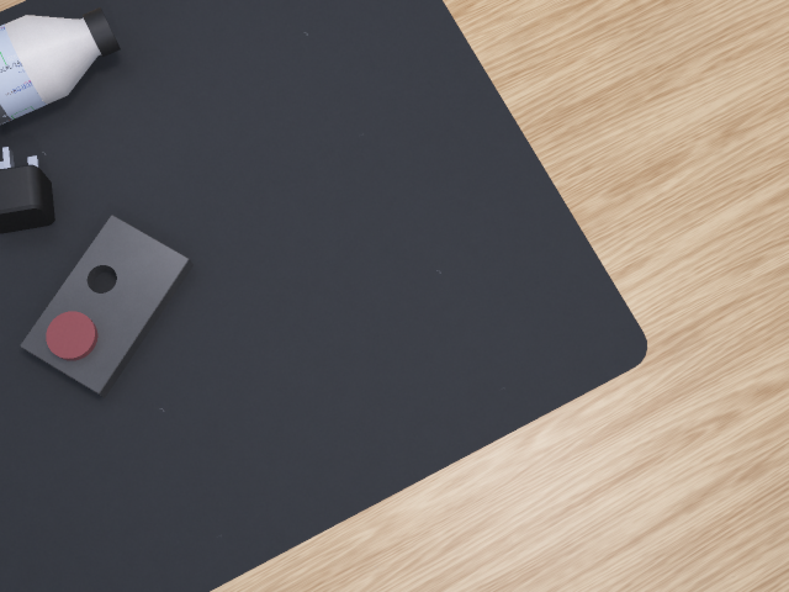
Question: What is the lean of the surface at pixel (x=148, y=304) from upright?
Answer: About 89 degrees

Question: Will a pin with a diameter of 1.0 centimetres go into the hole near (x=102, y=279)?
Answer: Yes

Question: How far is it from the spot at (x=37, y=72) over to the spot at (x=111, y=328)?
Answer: About 17.3 centimetres

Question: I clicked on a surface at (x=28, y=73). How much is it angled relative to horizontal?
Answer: About 45 degrees

